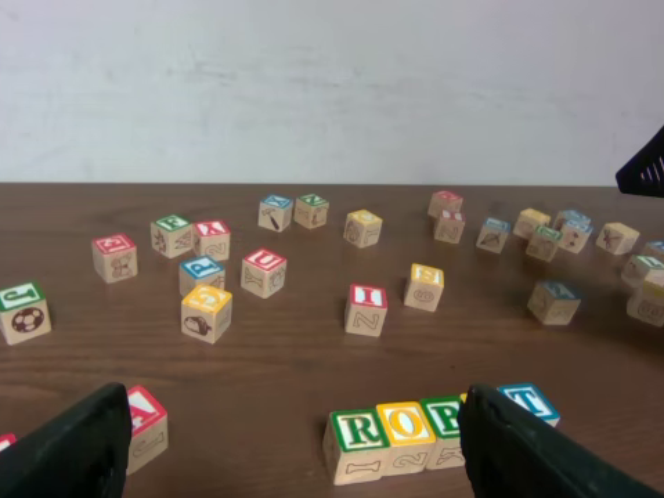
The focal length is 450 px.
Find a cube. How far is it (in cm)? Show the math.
Location: (208, 303)
Edge pixels: (197, 338), (214, 288)
Apparent size = √((214 − 197)² + (338 − 288)²) = 53 px
True size ≈ 4.1 cm
Depth = focal length × true size / apparent size = 450 × 4.1 / 53 = 34.8 cm
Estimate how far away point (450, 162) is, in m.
0.71
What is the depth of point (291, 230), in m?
0.53
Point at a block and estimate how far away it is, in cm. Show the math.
Location: (20, 302)
Edge pixels: (14, 286), (29, 338)
Apparent size = √((29 − 14)² + (338 − 286)²) = 54 px
True size ≈ 4.0 cm
Depth = focal length × true size / apparent size = 450 × 4.0 / 54 = 33.3 cm
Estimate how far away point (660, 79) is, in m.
0.73
